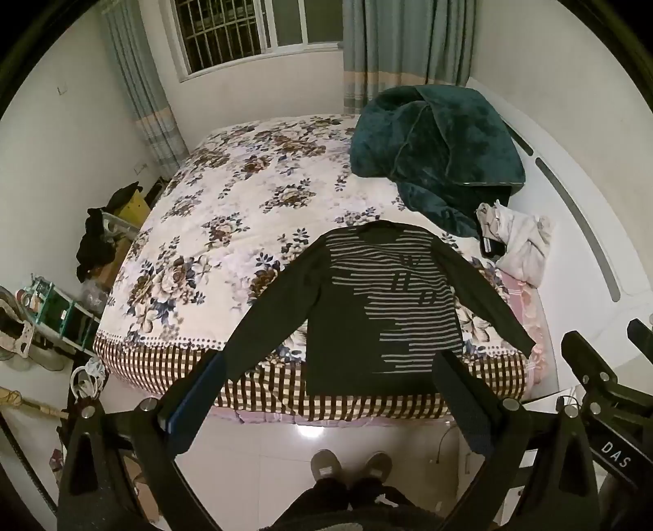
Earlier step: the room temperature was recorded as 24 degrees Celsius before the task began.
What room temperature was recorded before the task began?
The recorded room temperature was 24 degrees Celsius.

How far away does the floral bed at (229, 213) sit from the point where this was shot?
103.2 cm

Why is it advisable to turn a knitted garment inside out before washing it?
Turning it inside out helps to protect its outer surface from friction and pilling.

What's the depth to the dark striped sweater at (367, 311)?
75.0 cm

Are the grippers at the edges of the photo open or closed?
The grippers appear to be open.

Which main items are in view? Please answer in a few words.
Bed, striped sweater, plush blanket, curtains, window, shoes

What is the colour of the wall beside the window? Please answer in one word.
White

